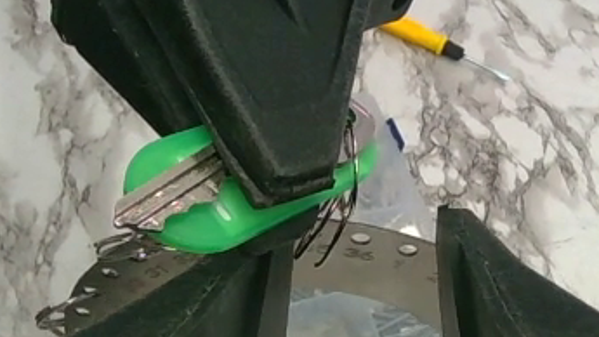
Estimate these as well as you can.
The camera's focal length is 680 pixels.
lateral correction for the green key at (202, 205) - left
